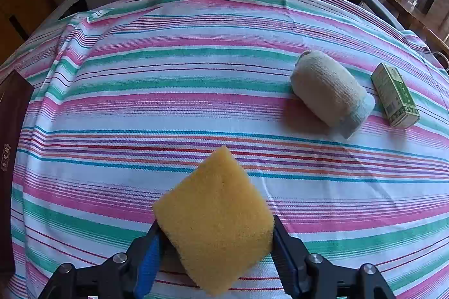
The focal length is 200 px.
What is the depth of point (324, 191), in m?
0.14
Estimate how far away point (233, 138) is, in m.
0.15
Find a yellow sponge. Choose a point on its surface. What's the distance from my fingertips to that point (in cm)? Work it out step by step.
Where the fingertips would meet: pixel (218, 220), depth ≈ 12.9 cm
Yellow sponge: pixel (216, 219), depth ≈ 10.5 cm
Forward = object depth - fingertip depth = 10.5 - 12.9 = -2.4 cm
Right of the fingertips ≈ -0.1 cm
Down from the fingertips ≈ -0.8 cm
Distance = √(forward² + right² + down²) = √((-2.4)² + (-0.1)² + (-0.8)²) = 2.5 cm
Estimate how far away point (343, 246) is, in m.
0.12
